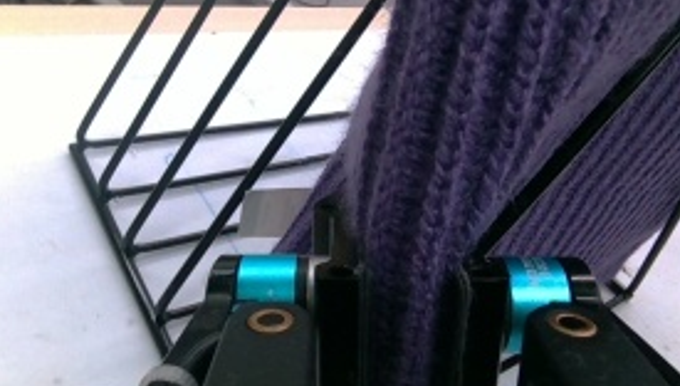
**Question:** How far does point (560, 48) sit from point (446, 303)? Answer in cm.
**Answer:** 4.1

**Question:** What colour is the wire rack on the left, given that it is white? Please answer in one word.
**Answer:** Black

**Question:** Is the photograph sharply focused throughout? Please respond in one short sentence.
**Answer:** No, the image is somewhat soft and lacks fine sharpness.

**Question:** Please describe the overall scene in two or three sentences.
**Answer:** A black gripper with bright blue cylindrical parts is positioned around a purple ribbed knitted item. The knitted item is by a black wire frame, which rests on a pale surface.

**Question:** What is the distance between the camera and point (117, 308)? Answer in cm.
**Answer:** 17.4

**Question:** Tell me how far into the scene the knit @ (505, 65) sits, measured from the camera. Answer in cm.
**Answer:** 7.7

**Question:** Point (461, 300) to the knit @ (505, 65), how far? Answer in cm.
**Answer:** 3.5

